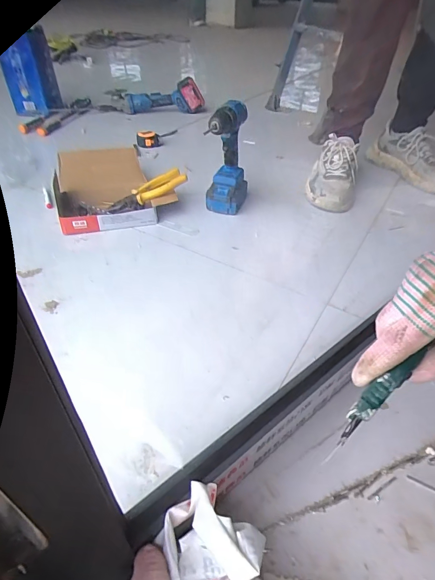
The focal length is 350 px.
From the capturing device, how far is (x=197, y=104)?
1.467 m

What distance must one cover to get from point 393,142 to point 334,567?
3.592ft

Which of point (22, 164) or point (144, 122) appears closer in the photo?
point (22, 164)

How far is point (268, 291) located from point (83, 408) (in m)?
0.358

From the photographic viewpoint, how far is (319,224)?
2.817ft

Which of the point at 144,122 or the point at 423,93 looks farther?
the point at 144,122

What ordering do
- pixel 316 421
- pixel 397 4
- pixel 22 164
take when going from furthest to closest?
1. pixel 22 164
2. pixel 397 4
3. pixel 316 421

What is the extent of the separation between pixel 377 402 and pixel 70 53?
287.6 centimetres

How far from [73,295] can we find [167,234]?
252 millimetres

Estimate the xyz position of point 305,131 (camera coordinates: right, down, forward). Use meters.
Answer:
(0.354, -0.637, 1.417)

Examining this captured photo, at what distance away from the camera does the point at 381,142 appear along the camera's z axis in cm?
112.1

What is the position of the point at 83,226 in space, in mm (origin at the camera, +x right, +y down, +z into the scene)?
(-291, -137, 766)

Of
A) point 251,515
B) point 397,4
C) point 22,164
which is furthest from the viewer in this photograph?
point 22,164

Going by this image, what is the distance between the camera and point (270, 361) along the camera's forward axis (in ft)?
1.745

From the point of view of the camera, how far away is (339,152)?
92.0cm

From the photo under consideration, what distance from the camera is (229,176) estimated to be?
2.768 ft

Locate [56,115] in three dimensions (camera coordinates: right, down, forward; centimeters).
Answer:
(-63.8, -69.1, 140.0)

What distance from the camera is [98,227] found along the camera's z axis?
77.5 cm

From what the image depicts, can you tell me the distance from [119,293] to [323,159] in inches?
25.93

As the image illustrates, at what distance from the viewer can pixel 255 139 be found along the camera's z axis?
1.263 meters

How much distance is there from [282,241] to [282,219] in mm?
92

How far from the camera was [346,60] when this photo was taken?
32.57 inches

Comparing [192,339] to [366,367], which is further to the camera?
[192,339]
